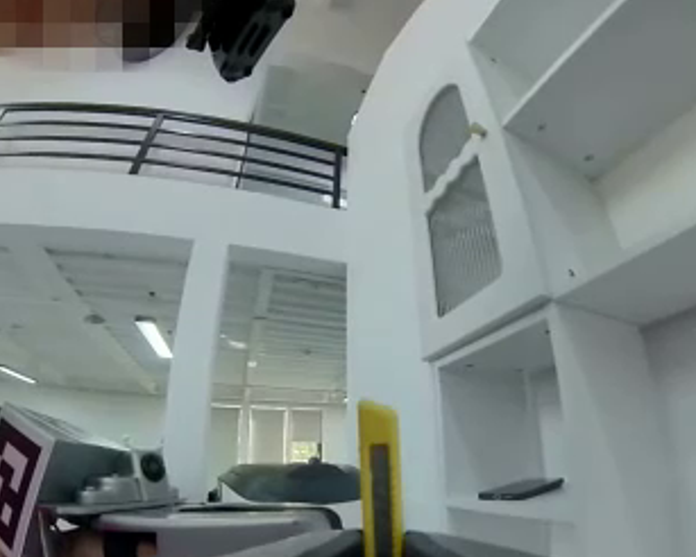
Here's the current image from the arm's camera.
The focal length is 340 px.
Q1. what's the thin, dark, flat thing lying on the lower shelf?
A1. It's a slim dark flat object that looks like a phone or small tablet, but I can't tell which.

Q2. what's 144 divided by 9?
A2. 16

Q3. The yellow knife located at column 382, row 546 is how far from the camera?
A3. 0.09 m

Q4. What's the depth to point column 159, row 107?
A4. 2.79 m

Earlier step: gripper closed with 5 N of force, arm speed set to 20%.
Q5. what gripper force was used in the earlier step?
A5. The gripper force was 5 N.

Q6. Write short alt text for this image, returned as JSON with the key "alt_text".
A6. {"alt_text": "Wrist camera view of a bright white room with open shelves and a railed upper level"}

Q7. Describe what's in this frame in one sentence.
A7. A tilted indoor view shows a white shelving unit with an arched cabinet door on the right, an upper-level dark railing on the left, and a yellow tool-like object at the bottom near the gripper.

